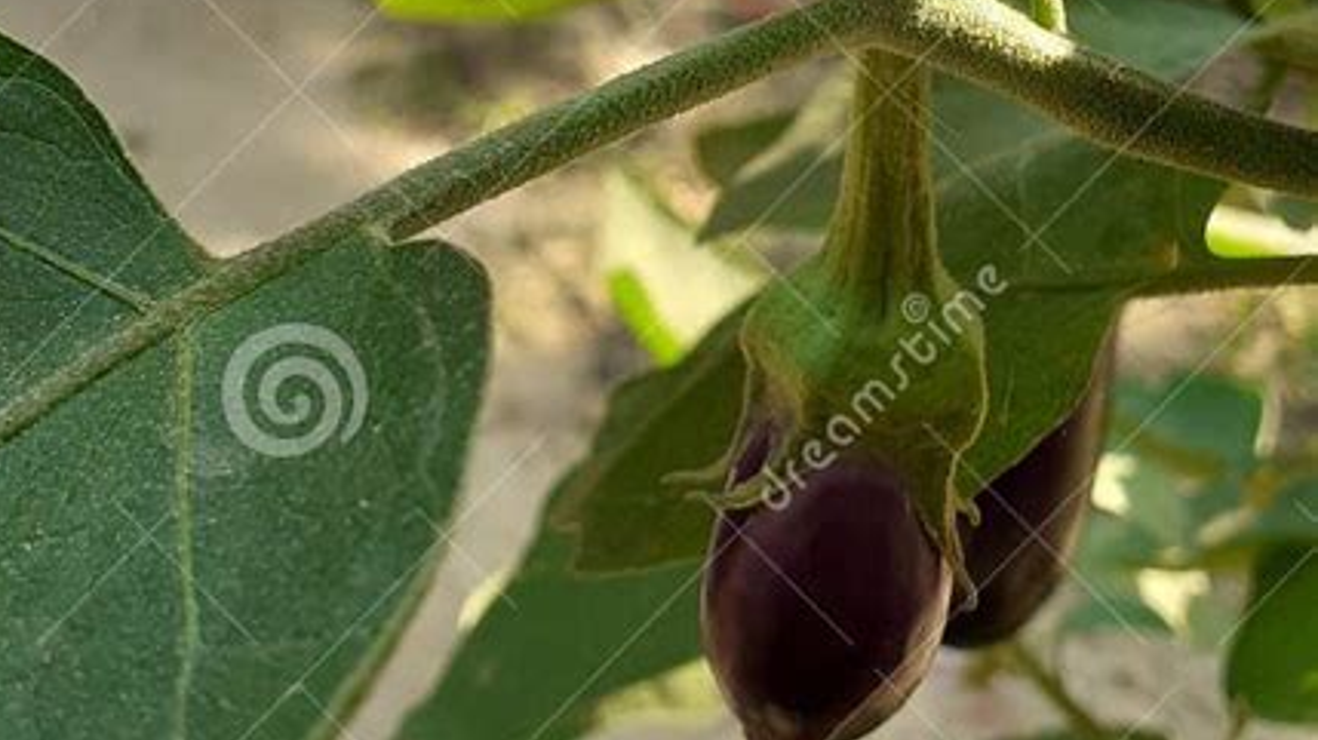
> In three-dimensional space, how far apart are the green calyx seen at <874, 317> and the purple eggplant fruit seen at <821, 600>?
roughly 1.8 centimeters
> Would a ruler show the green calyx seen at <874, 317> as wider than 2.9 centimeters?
no
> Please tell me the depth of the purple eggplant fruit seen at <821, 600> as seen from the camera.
roughly 29.3 centimeters
